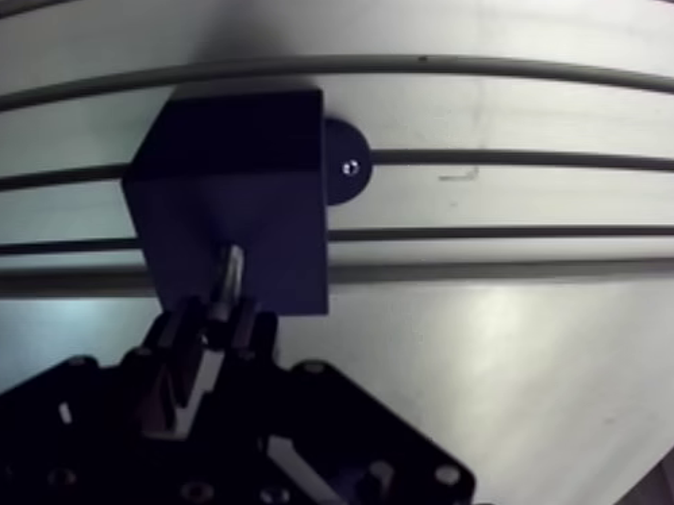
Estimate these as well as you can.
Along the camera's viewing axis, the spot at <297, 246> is 8 in out.
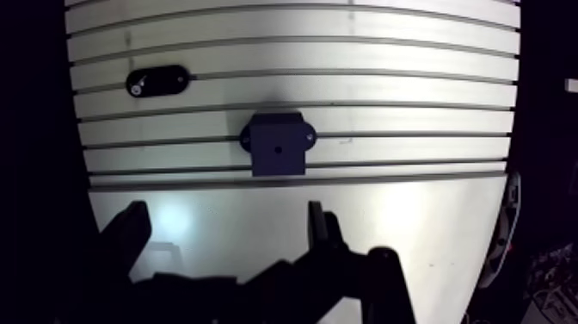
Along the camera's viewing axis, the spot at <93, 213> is 21 in out.
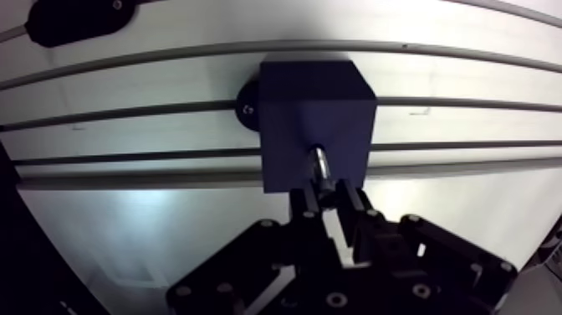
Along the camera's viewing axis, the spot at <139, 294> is 18 in out.
